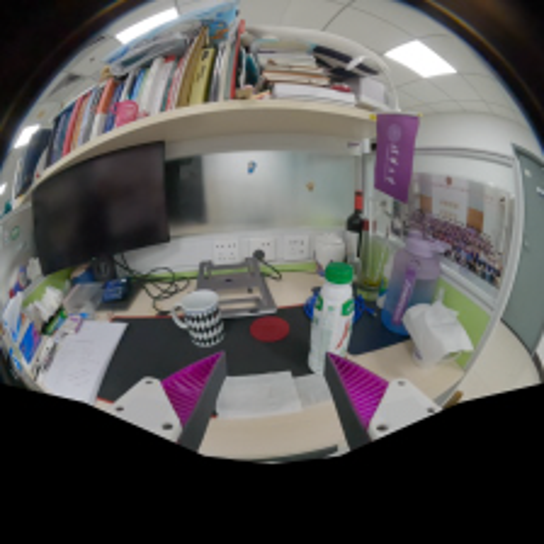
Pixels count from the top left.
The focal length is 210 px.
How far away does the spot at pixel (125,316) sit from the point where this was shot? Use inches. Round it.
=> Looks like 19 inches.
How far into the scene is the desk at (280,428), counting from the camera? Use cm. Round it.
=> The desk at (280,428) sits about 25 centimetres away.
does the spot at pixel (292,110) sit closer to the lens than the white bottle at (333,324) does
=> no
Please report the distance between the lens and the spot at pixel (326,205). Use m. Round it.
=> The depth is 0.71 metres.
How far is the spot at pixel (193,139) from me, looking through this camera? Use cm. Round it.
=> Roughly 54 centimetres from the viewpoint.
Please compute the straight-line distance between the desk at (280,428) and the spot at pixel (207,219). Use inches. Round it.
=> It's about 25 inches.
